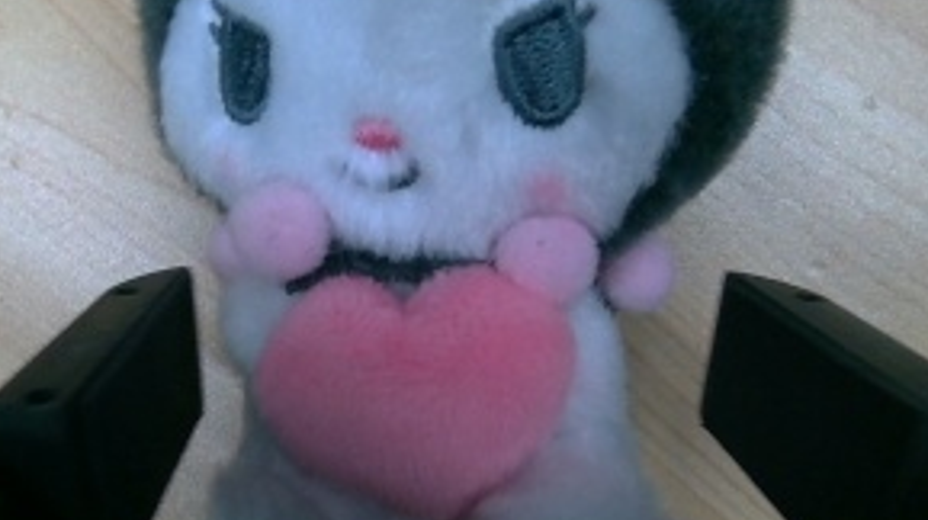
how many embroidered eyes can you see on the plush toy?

there are two eyes.

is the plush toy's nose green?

no, it's pinkish red

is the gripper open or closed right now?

it's open

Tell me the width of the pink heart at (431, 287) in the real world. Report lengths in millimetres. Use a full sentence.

The real width of the pink heart at (431, 287) is roughly 27 mm.

